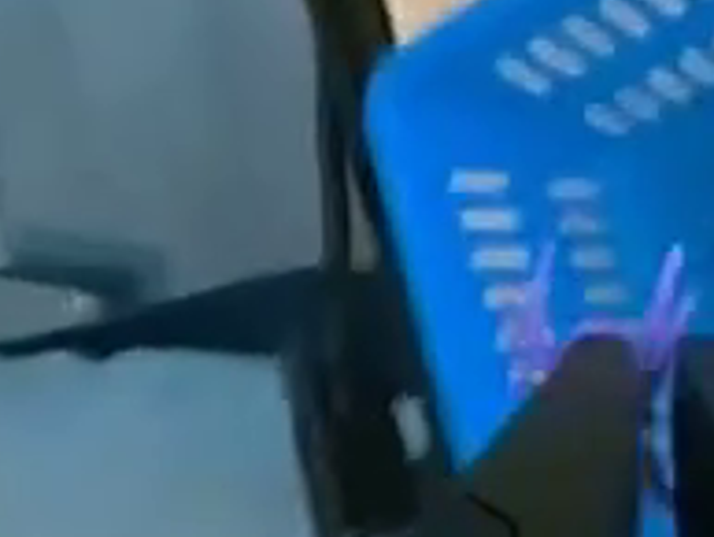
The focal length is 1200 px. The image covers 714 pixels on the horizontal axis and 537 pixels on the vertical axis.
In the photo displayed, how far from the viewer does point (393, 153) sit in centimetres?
19.7

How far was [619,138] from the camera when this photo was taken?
0.225 metres

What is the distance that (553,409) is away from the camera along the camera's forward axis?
0.284 feet

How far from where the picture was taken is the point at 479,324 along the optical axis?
0.194m

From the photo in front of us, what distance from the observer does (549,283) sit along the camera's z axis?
211 millimetres

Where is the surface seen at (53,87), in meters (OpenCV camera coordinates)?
(-0.442, -0.273, 1.859)

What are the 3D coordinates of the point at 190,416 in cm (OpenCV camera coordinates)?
(-8.9, 8.1, 69.9)

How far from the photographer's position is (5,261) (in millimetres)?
680

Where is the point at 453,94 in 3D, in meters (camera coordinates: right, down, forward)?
(0.017, -0.030, 0.203)

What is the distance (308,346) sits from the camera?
0.788ft

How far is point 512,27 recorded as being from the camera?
0.628 feet

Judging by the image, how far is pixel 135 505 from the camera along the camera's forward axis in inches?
26.92
